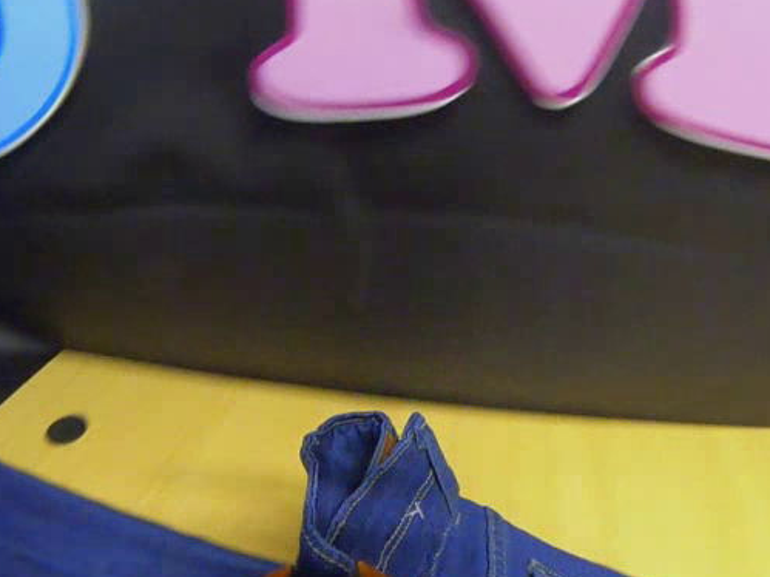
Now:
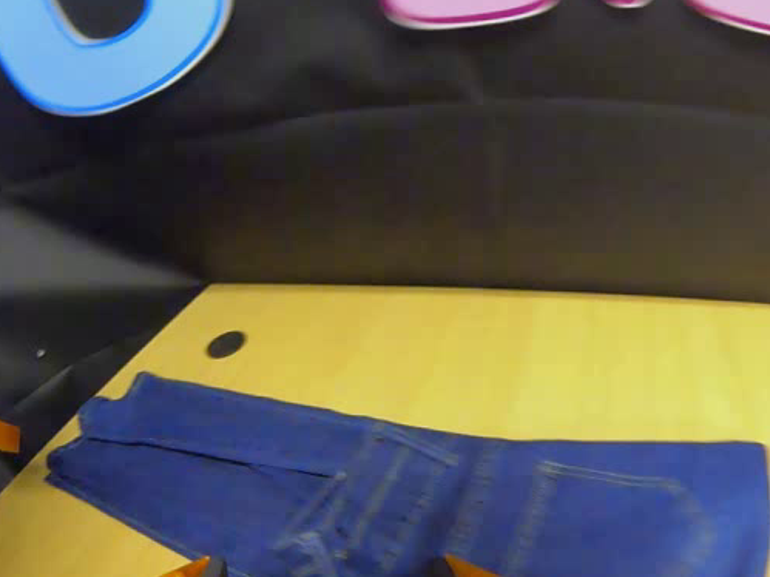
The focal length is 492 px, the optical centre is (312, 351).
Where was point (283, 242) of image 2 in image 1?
[127, 326]
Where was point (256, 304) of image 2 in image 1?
[103, 384]
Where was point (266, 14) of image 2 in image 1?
[119, 77]
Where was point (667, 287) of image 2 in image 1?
[539, 402]
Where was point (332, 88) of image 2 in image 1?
[183, 174]
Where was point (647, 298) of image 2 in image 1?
[516, 410]
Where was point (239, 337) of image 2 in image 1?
[81, 422]
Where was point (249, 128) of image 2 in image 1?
[92, 207]
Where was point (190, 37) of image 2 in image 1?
[34, 97]
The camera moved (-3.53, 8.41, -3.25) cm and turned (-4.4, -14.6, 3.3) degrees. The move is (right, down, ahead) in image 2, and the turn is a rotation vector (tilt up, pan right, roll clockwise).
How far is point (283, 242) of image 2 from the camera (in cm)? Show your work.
Match in image 1: (127, 326)
Lens distortion: too large to triangulate
Depth ≈ 58.4 cm
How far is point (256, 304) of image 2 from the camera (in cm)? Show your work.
Match in image 1: (103, 384)
Lens distortion: too large to triangulate
Depth ≈ 68.5 cm
